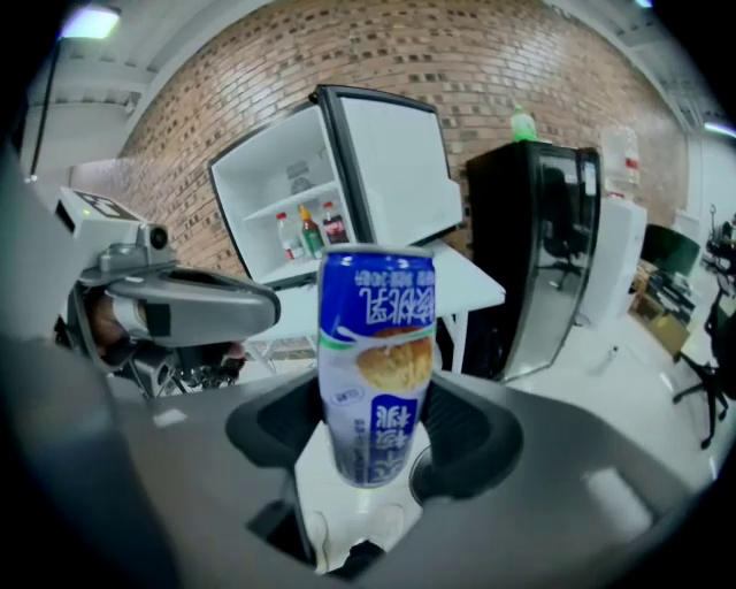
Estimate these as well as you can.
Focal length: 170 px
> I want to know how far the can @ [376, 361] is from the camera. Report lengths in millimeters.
Its depth is about 63 mm.
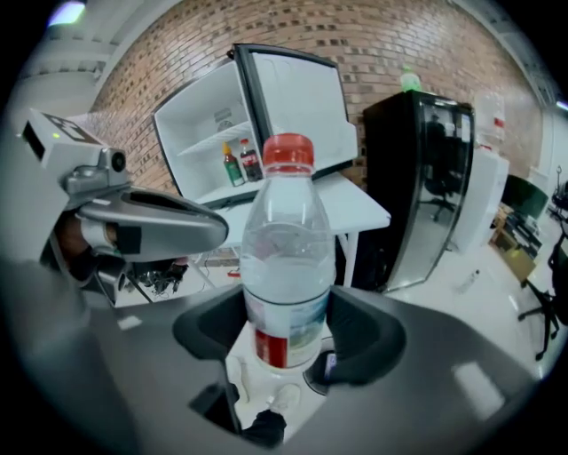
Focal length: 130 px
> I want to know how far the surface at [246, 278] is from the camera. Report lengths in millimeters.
Its depth is about 69 mm.
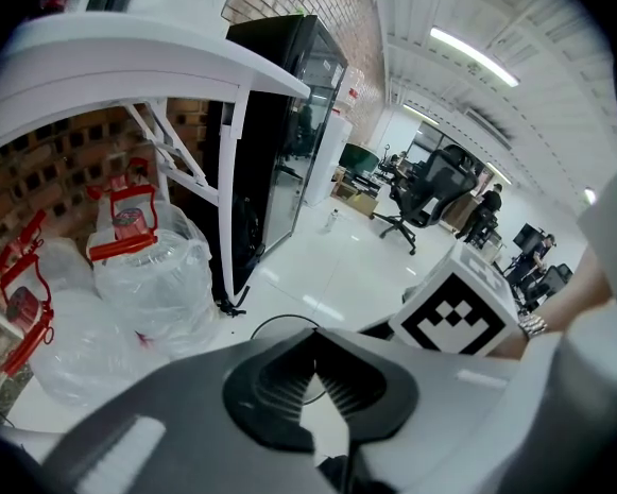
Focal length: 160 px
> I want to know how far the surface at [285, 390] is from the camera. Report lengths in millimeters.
Its depth is about 71 mm.
